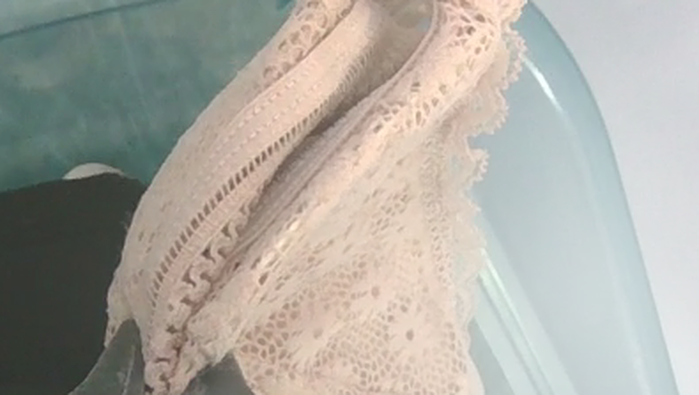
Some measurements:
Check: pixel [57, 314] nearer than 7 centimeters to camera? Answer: no
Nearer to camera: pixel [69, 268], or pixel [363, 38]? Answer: pixel [363, 38]
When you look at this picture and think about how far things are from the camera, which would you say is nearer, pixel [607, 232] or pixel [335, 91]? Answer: pixel [335, 91]
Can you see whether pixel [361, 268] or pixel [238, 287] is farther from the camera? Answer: pixel [361, 268]
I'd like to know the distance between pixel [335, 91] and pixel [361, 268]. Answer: 3.2 centimeters
